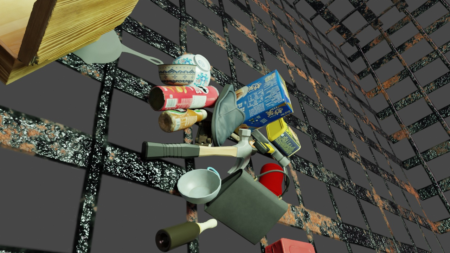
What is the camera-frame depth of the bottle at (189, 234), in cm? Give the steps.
Edges: (155, 243), (217, 222)
Actual size across the line of sight ≈ 14.6 cm
Apparent size = sqrt((217 - 155)^2 + (243 - 222)^2) = 65 px
Focal length ≈ 320 px
Distance = focal length * actual size / apparent size = 320 * 14.6 / 65 = 71.9 cm
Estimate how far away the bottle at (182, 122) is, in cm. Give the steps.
Edges: (158, 122), (207, 116)
Actual size across the line of sight ≈ 13.8 cm
Apparent size = sqrt((207 - 158)^2 + (122 - 116)^2) = 49 px
Distance = focal length * actual size / apparent size = 320 * 13.8 / 49 = 90.1 cm
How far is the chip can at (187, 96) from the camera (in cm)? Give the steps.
Edges: (148, 98), (217, 98)
Actual size across the line of sight ≈ 20.4 cm
Apparent size = 217 - 148 = 69 px
Distance = focal length * actual size / apparent size = 320 * 20.4 / 69 = 94.6 cm
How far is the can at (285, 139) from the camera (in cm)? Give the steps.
Edges: (270, 123), (295, 152)
Actual size across the line of sight ≈ 14.7 cm
Apparent size = sqrt((295 - 270)^2 + (152 - 123)^2) = 38 px
Distance = focal length * actual size / apparent size = 320 * 14.7 / 38 = 123.8 cm
